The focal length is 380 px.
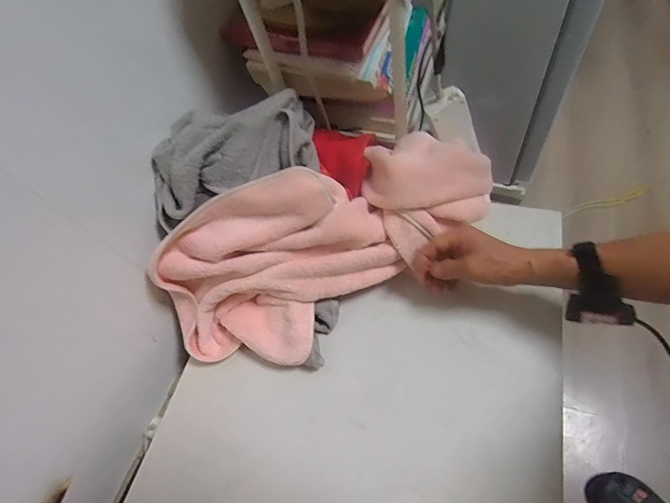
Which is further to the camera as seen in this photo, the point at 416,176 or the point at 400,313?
the point at 400,313

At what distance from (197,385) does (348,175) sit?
1.146 ft

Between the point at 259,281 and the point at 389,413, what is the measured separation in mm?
241

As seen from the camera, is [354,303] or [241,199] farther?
[354,303]

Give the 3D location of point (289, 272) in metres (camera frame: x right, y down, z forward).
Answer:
(-0.055, 0.027, 0.495)

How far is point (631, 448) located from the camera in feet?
2.50

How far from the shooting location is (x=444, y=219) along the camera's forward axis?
48.5 centimetres

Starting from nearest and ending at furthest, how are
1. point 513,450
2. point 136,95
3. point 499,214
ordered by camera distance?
point 513,450
point 136,95
point 499,214

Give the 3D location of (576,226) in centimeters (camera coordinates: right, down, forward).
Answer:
(77.9, -8.0, 113.5)

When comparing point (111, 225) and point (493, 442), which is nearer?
point (493, 442)

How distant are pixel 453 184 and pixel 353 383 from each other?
29.2 cm

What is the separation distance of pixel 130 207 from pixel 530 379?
0.57 metres

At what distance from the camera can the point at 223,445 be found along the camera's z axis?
488 millimetres

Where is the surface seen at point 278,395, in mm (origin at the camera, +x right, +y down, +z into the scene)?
(-71, 189, 510)

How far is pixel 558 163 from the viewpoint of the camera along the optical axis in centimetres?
119.4

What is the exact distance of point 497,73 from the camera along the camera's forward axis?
1.13 meters

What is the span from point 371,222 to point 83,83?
1.255 ft

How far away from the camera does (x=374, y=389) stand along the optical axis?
500 mm

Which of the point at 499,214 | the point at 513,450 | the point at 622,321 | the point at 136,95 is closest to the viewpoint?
the point at 622,321

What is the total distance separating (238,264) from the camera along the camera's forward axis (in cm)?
48.6

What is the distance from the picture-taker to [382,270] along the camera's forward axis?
1.700 feet

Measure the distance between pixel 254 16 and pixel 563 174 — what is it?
1155mm

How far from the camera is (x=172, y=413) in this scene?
1.713 ft
